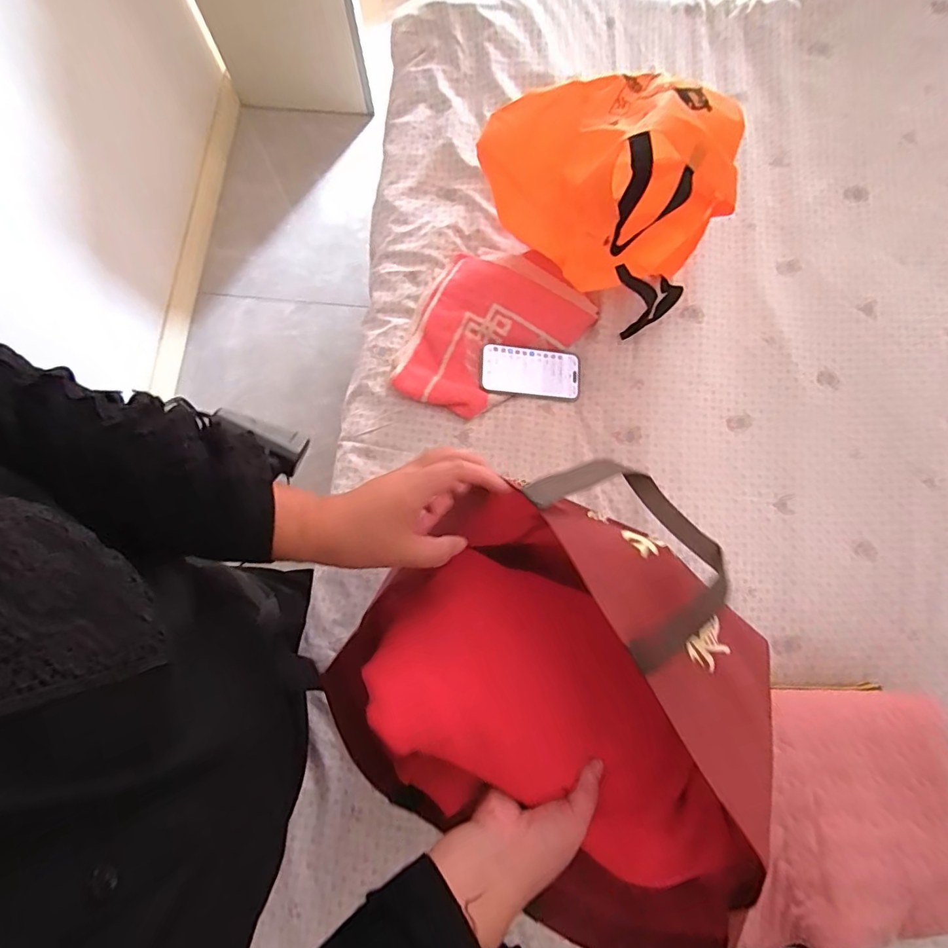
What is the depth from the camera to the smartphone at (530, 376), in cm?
79.4
